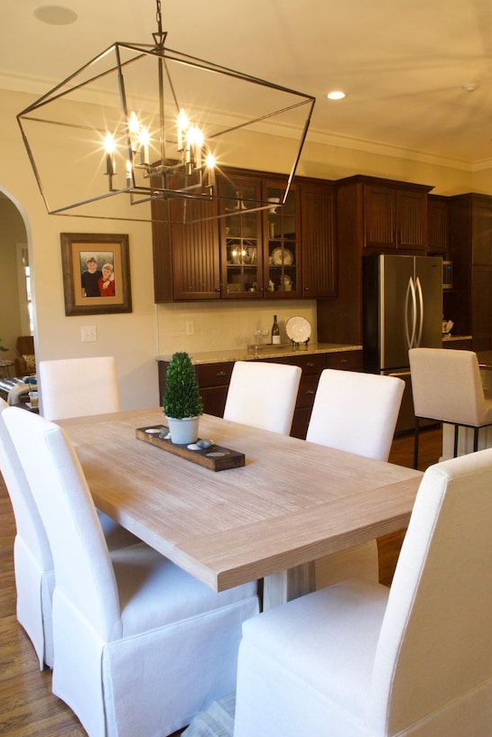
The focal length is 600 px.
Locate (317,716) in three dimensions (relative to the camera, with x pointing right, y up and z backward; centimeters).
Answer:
(16, -79, -135)

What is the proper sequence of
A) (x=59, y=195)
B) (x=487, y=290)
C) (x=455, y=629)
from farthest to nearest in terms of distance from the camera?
(x=487, y=290) → (x=59, y=195) → (x=455, y=629)

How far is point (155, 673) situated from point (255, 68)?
364 cm

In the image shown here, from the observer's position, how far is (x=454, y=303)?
6672 millimetres

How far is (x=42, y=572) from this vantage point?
2084 millimetres

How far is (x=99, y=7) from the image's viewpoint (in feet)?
10.0

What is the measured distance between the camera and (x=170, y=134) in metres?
4.76

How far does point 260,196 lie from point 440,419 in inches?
90.7

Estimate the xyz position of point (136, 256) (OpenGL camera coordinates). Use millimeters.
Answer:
(-836, 856, -4576)

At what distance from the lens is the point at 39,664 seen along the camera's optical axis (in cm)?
215

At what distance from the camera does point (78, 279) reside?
427 cm

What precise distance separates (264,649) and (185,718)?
0.51 meters

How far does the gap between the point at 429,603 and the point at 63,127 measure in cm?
403

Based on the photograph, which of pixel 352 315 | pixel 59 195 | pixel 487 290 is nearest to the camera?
pixel 59 195

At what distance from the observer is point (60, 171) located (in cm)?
414

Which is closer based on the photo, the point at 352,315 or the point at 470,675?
the point at 470,675

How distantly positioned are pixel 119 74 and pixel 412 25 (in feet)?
8.20

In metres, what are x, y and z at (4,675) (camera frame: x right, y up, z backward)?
(-0.85, -1.08, -2.09)

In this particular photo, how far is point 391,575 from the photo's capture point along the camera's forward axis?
276 centimetres

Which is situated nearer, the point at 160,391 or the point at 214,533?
the point at 214,533

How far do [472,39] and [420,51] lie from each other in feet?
1.03

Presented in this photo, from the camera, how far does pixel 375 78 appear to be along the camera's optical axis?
417cm

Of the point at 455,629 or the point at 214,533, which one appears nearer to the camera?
the point at 455,629
